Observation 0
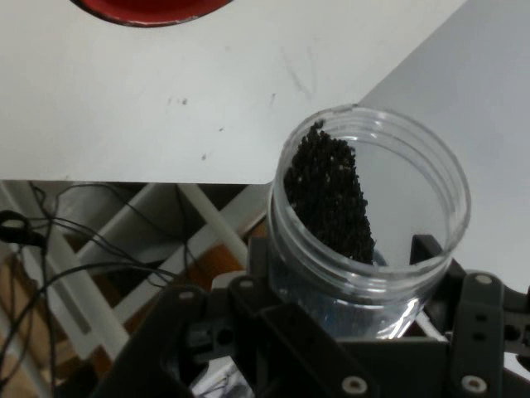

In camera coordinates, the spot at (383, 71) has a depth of 737 mm.
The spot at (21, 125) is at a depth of 330 mm.
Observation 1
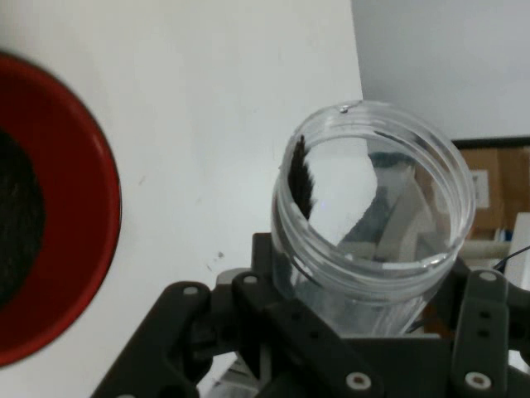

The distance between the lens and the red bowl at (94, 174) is 305 mm.
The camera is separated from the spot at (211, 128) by 471 mm.
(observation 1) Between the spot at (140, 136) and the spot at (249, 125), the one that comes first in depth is the spot at (140, 136).
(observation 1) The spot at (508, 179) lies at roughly 1202 mm from the camera.
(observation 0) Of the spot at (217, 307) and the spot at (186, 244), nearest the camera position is the spot at (217, 307).
